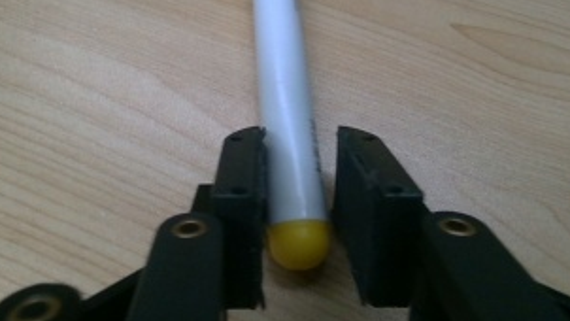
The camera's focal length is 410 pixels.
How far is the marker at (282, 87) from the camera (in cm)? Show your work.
True size ~ 1.2 cm
Endpoints: (258, 89), (309, 85)
Apparent size = sqrt((309 - 258)**2 + (89 - 85)**2) = 51 px
Distance = focal length * true size / apparent size = 410 * 1.2 / 51 = 9.6 cm
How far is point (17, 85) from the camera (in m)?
0.125
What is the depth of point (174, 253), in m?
0.061
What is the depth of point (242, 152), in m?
0.084
